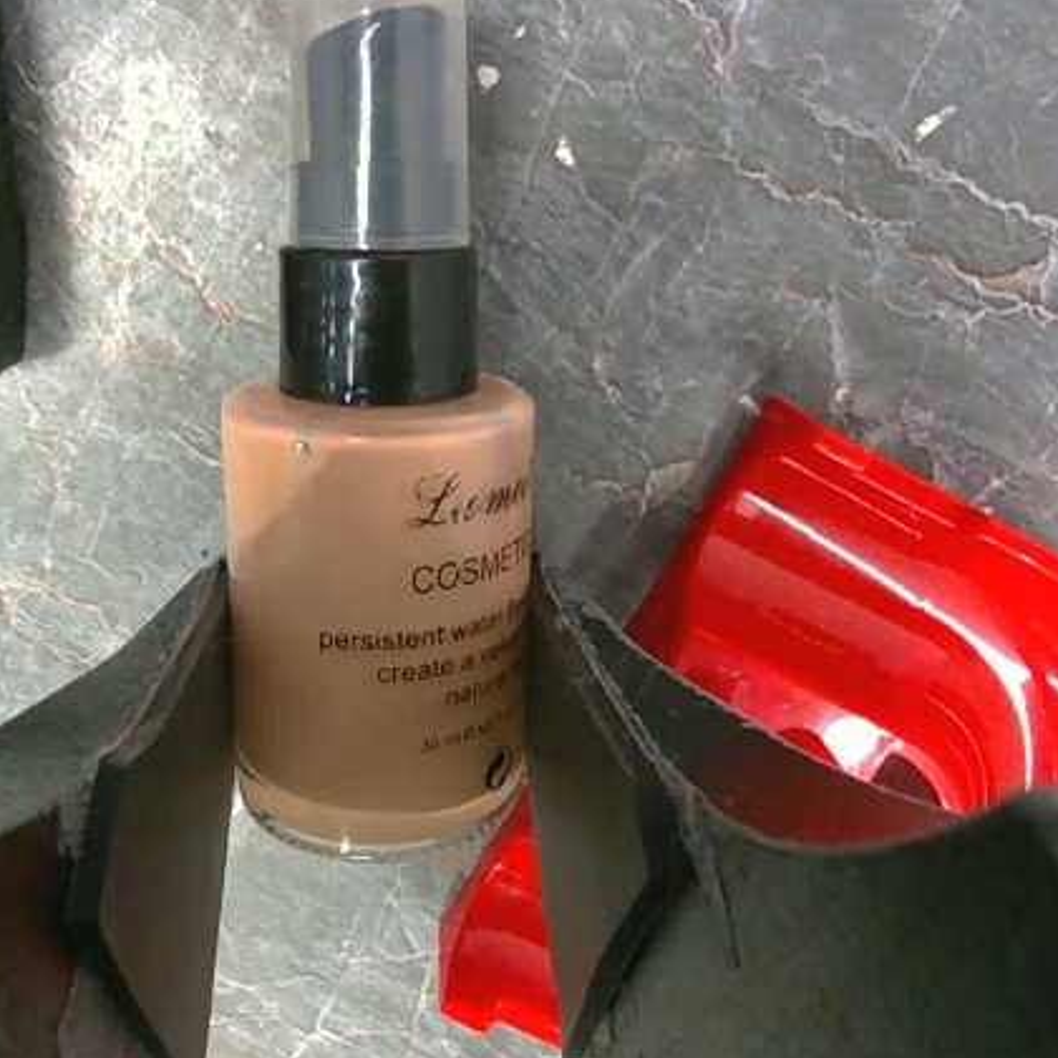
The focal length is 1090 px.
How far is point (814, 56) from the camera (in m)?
0.134
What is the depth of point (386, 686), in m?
0.121
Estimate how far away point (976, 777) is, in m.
0.140
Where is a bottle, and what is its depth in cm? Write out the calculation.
Pixel: (381, 437)
Edge pixels: (225, 424), (532, 424)
Size in the image = 532 - 225 = 307 px
Real size ≈ 3.4 cm
Distance = focal length * real size / size in the image = 1090 * 3.4 / 307 = 12.1 cm
